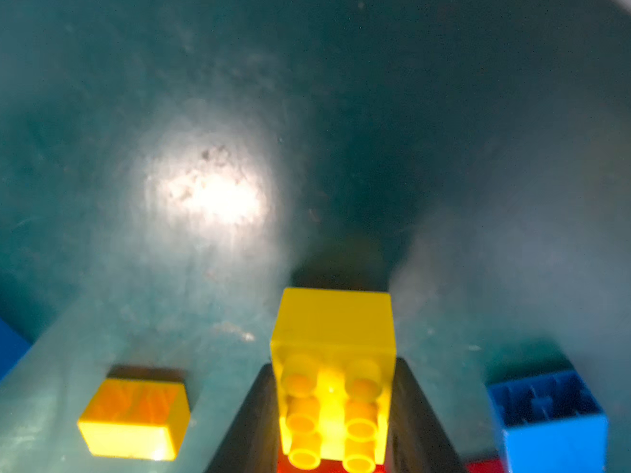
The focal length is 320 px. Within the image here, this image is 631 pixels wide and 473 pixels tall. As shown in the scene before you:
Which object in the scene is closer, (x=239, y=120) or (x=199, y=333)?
(x=239, y=120)

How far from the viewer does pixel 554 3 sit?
0.212 feet

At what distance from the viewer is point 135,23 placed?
0.069 m

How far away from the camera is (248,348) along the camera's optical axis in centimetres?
11.9

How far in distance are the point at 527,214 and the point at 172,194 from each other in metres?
0.100

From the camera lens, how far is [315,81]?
0.243ft

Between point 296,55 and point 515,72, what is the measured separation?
0.051 meters

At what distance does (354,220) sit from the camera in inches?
3.63

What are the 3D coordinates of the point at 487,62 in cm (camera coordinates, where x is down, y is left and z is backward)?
(-3.8, -4.0, -7.1)

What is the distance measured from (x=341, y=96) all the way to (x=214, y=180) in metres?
0.040

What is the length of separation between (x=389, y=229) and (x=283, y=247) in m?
0.032

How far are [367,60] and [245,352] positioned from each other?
98 millimetres

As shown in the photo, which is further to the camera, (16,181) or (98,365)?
(98,365)

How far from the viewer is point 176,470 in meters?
0.161

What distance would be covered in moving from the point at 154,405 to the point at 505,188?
5.23 inches

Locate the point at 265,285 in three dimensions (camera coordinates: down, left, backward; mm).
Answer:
(14, 16, -105)

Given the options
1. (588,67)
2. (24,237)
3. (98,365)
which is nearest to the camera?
(588,67)

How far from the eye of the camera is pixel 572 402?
0.114m

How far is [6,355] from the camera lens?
113 millimetres

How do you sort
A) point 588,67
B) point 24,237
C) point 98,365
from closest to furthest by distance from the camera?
point 588,67 → point 24,237 → point 98,365

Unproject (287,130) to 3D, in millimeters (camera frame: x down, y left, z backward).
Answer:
(-25, 7, -80)

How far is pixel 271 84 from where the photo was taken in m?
0.075

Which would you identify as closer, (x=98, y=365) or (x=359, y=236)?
(x=359, y=236)
